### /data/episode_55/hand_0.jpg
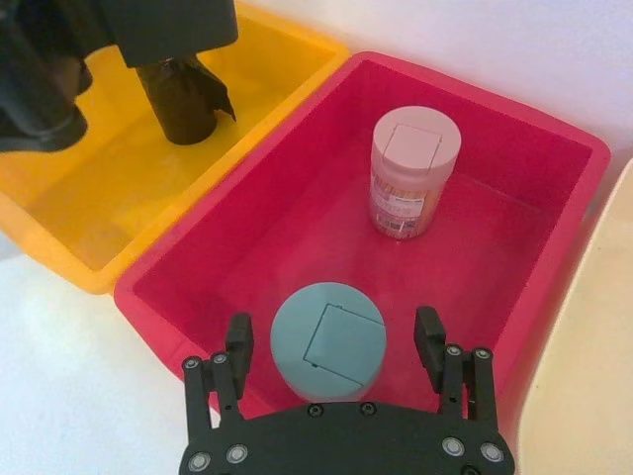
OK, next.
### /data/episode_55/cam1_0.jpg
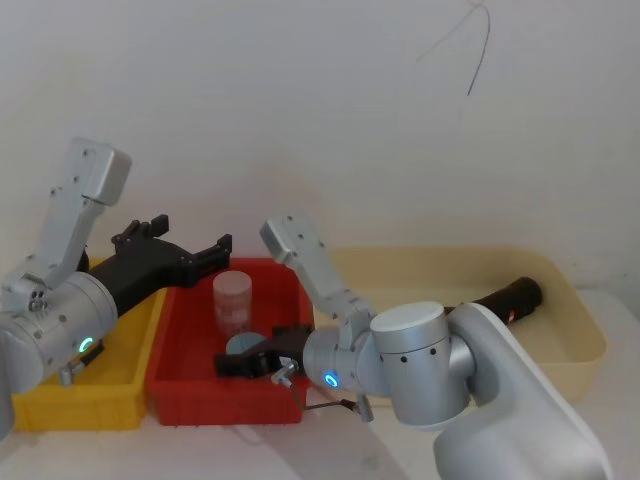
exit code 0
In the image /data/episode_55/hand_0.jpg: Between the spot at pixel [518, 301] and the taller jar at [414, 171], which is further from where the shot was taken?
The taller jar at [414, 171].

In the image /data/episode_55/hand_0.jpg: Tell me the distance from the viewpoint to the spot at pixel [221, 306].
Estimated at 26.1 centimetres.

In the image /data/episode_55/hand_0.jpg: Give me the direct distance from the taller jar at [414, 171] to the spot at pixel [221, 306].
Roughly 15.2 centimetres in a straight line.

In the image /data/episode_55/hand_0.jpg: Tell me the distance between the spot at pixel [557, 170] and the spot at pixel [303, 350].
My estimate is 20.5 centimetres.

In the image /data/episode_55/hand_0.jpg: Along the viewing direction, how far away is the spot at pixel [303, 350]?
I'd say 15.9 centimetres.

